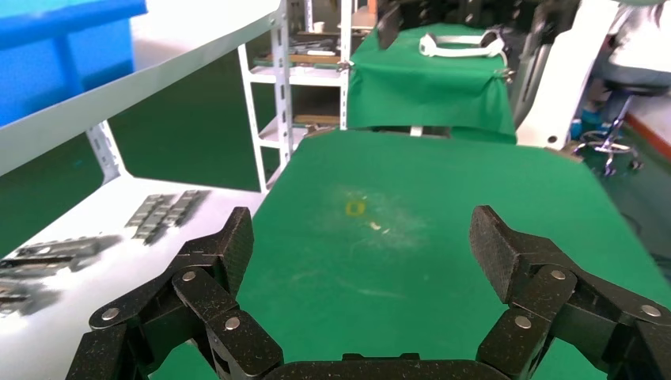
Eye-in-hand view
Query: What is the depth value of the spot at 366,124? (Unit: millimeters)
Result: 1974 mm
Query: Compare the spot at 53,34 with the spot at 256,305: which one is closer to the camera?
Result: The spot at 53,34
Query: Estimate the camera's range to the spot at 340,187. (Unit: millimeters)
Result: 714 mm
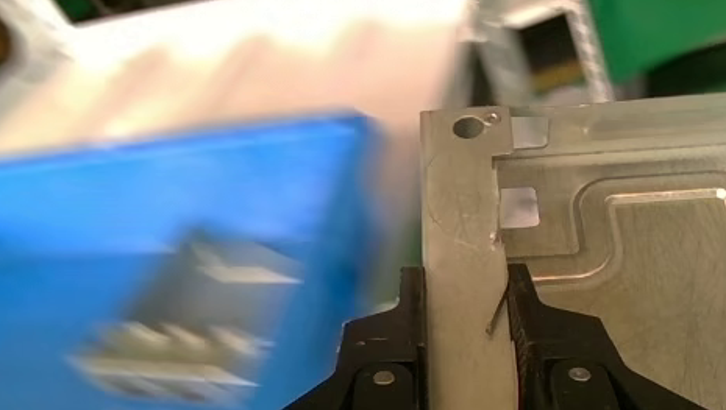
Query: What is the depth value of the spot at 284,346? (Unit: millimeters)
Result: 265 mm
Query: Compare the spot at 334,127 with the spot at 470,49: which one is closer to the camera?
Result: The spot at 334,127
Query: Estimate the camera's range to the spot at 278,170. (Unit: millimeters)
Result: 406 mm
